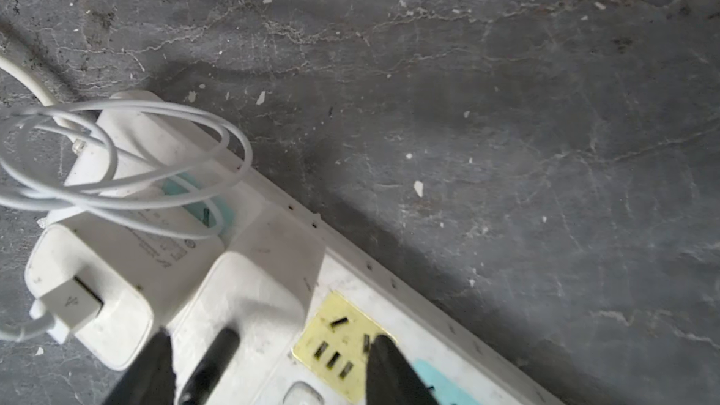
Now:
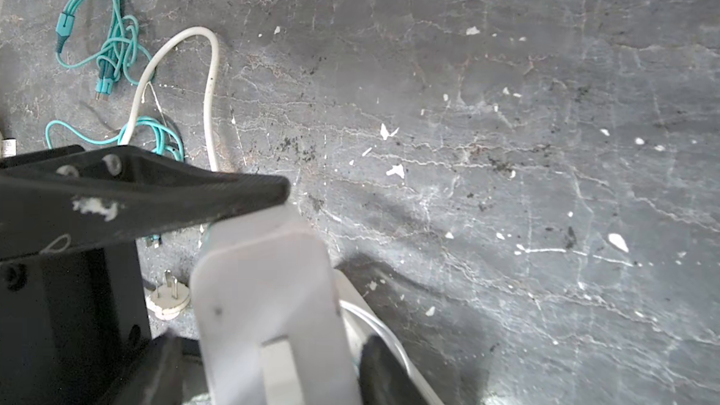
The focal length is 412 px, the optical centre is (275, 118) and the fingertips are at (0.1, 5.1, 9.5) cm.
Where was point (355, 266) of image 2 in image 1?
[167, 81]
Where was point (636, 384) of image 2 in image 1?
[463, 85]
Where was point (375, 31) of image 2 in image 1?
out of view
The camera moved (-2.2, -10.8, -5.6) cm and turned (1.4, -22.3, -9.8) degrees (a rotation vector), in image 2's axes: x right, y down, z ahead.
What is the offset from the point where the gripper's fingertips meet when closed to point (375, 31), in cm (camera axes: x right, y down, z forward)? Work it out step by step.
Same point in image 1: out of view, so can't triangulate
Depth ≈ 27.2 cm
Right of the camera ≈ 6.6 cm
Down from the camera ≈ -5.4 cm
Offset = (right, down, depth) - fingertips = (6.6, -5.4, 27.2) - (0.1, 5.1, 9.5) = (6.5, -10.5, 17.7) cm
If I closed now, would that point be between the fingertips? no
